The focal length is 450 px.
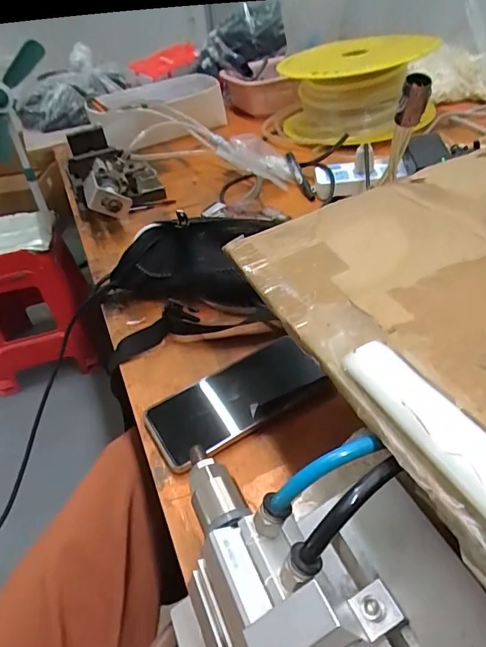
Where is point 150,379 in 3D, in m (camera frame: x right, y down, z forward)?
(-0.092, 0.056, 0.456)

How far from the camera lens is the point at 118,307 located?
56.4 centimetres

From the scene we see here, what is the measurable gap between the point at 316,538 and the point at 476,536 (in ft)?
0.21

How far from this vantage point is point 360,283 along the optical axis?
298mm

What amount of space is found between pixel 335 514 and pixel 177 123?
823 millimetres

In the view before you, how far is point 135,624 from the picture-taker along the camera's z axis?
419 mm

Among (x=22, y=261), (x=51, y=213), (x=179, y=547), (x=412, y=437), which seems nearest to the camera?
(x=412, y=437)

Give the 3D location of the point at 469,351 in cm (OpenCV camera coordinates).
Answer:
(11.8, 1.4, 23.7)

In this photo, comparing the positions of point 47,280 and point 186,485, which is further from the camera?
point 47,280

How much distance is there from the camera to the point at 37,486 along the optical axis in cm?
180.7

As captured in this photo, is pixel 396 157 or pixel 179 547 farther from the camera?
pixel 396 157

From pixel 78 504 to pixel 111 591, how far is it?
86 millimetres

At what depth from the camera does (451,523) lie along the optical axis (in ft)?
0.58

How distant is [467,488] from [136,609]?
37.2cm

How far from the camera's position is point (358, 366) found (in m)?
0.23

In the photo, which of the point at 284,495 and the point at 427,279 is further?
the point at 427,279

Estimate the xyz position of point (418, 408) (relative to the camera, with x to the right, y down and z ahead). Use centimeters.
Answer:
(7.8, 3.8, 20.2)

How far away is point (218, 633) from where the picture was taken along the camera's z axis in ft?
0.70

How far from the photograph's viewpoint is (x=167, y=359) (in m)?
0.48

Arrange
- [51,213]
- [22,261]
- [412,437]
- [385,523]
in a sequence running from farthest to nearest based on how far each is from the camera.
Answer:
1. [51,213]
2. [22,261]
3. [385,523]
4. [412,437]

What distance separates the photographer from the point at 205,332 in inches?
19.30

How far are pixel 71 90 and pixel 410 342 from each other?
133.9cm

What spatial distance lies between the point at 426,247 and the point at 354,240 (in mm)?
52
